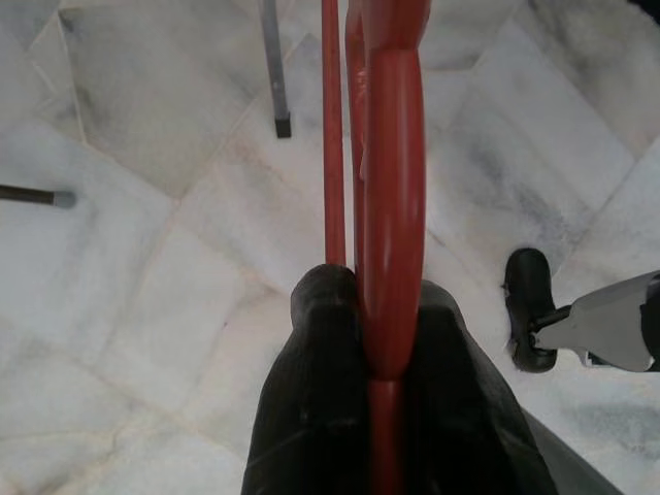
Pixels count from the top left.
Tell me the distance from the viewpoint to the marble floor located at <155, 310>. Answer in centimetres.
Answer:
About 64.3 centimetres.
Tell me the distance from the viewpoint to the point at <94, 431>. Answer in centimetres.
Answer:
About 63.4 centimetres.
Tell me the distance from the viewpoint to the point at <76, 476>. Answer in centimetres.
Answer:
About 63.4 centimetres.
